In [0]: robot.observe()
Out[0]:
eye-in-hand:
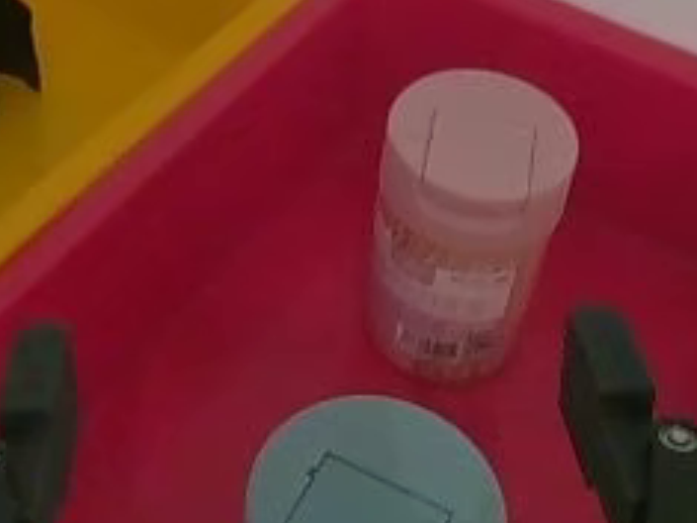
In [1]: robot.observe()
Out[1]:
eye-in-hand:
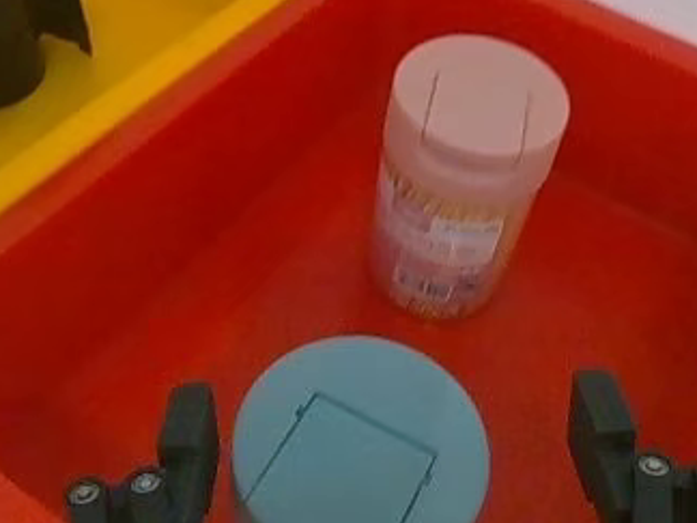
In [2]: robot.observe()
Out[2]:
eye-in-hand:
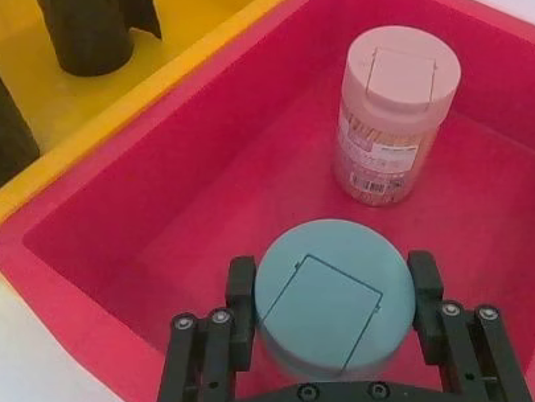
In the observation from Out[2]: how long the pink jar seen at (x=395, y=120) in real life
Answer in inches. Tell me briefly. Best guess, 3.5 in.
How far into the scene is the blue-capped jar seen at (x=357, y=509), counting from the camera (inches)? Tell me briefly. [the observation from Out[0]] 8.6 in, roughly.
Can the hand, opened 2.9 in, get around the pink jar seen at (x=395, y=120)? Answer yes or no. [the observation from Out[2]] Yes.
